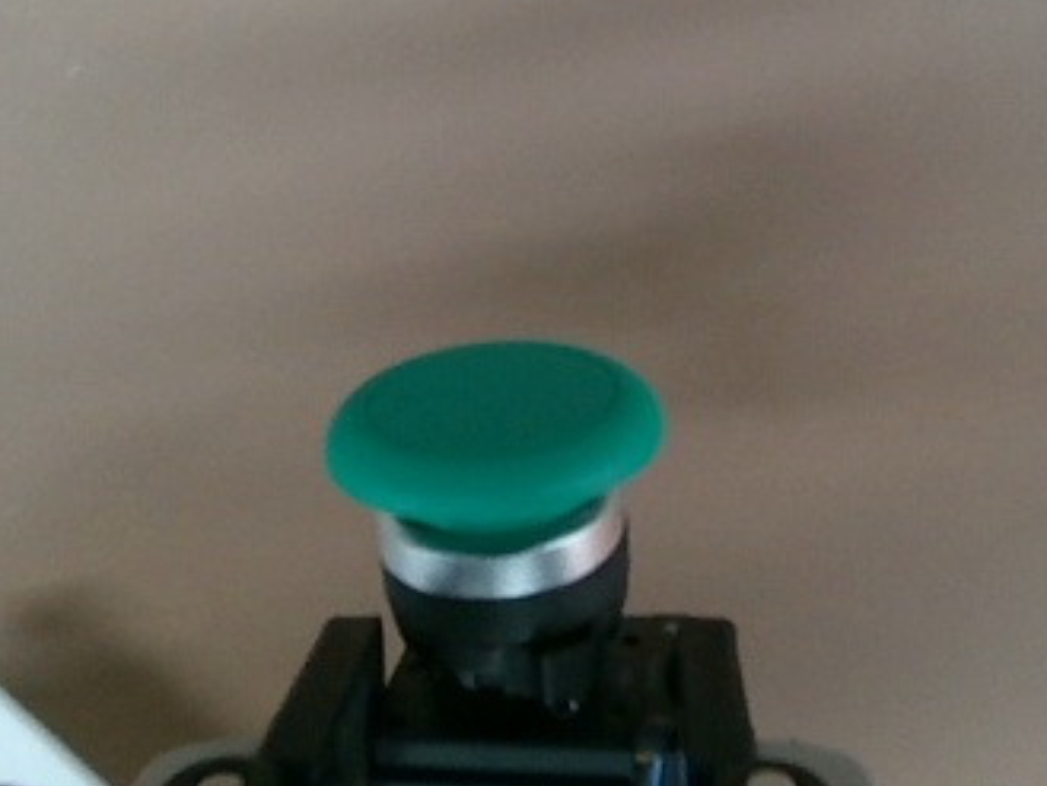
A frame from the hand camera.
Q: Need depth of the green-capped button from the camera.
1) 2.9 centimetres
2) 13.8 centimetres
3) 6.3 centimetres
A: 2
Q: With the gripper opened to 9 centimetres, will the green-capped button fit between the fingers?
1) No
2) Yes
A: 2
